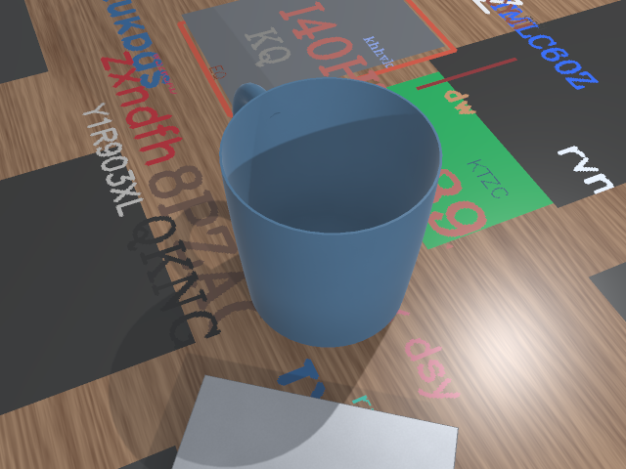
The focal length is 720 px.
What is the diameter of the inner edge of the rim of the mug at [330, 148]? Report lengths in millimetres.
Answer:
88 millimetres.
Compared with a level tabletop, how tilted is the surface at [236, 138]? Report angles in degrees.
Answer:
89°.
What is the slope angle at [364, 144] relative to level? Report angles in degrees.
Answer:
87°.
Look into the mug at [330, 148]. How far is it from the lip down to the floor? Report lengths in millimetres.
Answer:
86 millimetres.
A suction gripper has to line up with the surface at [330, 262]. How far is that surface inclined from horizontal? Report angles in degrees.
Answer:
88°.
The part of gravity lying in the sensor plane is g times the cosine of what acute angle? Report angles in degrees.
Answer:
51°.
